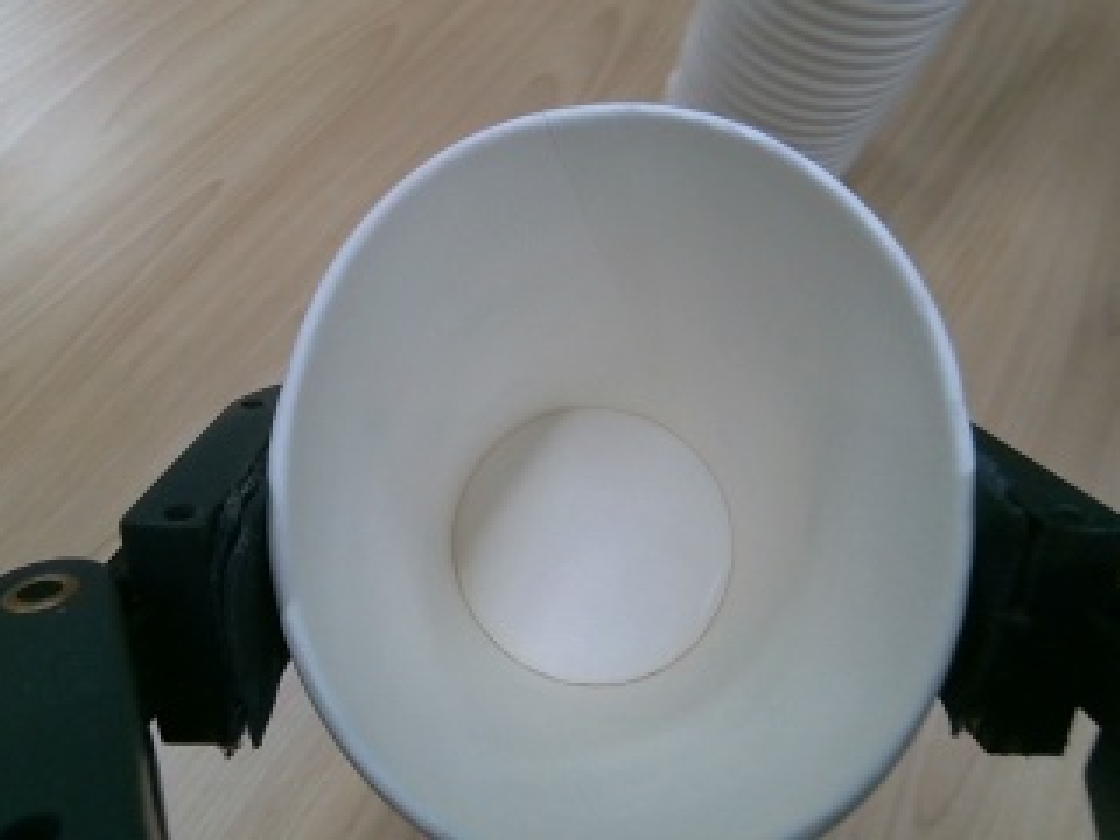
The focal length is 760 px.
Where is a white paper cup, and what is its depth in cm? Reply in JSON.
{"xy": [621, 463], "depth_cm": 13.0}
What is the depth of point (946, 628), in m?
0.073
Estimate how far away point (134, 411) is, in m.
0.224
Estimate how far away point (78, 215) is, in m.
0.250
